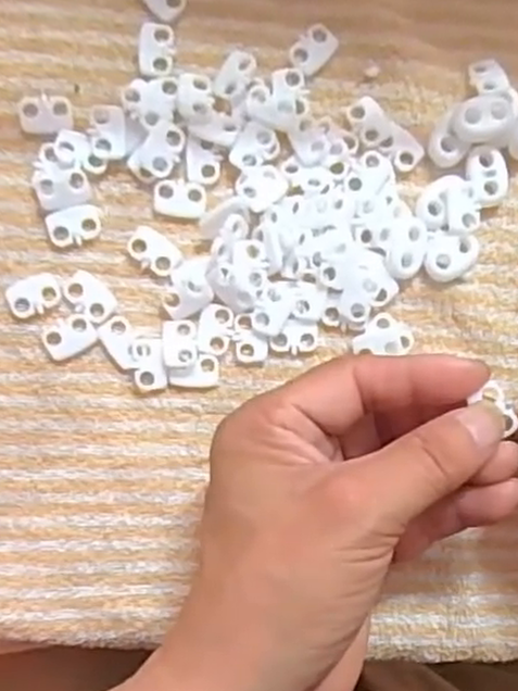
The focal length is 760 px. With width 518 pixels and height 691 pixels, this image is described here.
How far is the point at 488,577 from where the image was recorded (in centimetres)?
28.1

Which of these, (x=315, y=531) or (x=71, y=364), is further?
(x=71, y=364)

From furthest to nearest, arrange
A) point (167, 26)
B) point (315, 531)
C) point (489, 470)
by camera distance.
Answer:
1. point (167, 26)
2. point (489, 470)
3. point (315, 531)

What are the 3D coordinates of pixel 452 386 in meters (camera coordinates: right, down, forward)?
(0.062, 0.014, 0.240)

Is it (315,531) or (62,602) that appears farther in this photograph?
(62,602)

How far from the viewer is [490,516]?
0.793 ft

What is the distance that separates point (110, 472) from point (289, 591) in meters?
0.11

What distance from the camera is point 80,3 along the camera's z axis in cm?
30.6

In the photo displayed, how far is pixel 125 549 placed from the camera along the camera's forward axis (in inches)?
11.07

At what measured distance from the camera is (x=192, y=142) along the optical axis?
298 mm

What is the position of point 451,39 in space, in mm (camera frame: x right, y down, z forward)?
(74, -112, 308)

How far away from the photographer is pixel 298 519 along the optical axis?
0.681ft

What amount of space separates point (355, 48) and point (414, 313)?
9.9cm

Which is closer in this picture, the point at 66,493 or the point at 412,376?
the point at 412,376

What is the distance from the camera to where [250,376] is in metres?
0.29

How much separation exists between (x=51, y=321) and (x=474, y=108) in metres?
0.17

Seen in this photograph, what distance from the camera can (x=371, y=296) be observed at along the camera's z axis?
28.9 centimetres

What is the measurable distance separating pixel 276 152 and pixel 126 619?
18.2 centimetres

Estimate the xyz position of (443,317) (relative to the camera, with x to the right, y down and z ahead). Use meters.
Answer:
(0.072, -0.009, 0.296)

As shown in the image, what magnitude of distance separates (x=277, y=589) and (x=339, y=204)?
6.00 inches

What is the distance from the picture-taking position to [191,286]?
0.953 ft

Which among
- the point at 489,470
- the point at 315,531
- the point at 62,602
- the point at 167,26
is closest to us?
the point at 315,531
